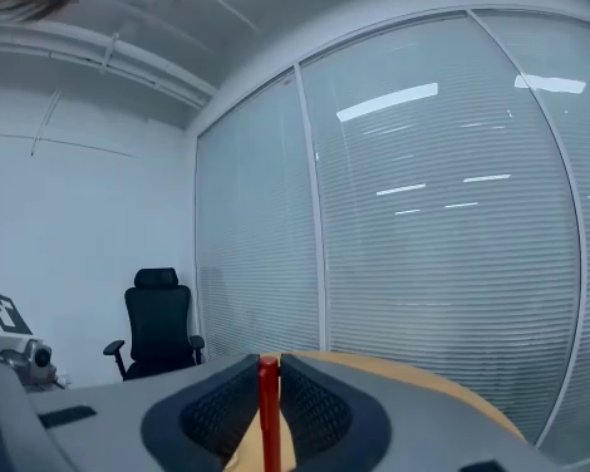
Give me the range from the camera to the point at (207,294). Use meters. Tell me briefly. About 1.343m.
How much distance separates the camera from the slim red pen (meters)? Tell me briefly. About 0.084m from the camera.
